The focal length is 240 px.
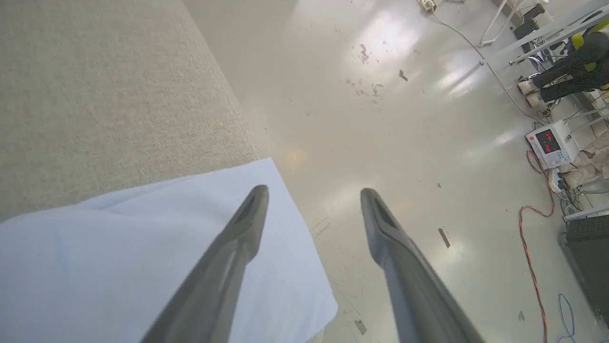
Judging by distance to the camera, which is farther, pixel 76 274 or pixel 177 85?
pixel 177 85

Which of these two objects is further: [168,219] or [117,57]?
[117,57]

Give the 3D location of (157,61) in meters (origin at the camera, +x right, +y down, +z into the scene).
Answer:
(-0.127, -0.093, 0.199)

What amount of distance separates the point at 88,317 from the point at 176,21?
10.07 inches

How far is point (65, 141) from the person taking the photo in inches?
5.81

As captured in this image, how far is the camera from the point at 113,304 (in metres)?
0.14

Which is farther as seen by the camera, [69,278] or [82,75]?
[82,75]

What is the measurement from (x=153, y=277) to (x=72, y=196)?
0.07 metres

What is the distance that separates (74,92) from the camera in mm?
158

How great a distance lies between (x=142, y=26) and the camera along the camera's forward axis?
20.5 centimetres

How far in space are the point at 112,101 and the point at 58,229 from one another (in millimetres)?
93

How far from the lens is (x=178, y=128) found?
18.6 centimetres

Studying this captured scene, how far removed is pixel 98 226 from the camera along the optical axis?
0.14 meters

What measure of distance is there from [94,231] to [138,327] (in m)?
0.07

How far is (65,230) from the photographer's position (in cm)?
13.4

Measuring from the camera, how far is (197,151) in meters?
0.19

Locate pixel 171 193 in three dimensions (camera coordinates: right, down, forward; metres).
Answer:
(-0.095, 0.017, 0.165)

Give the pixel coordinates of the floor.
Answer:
[390,119]
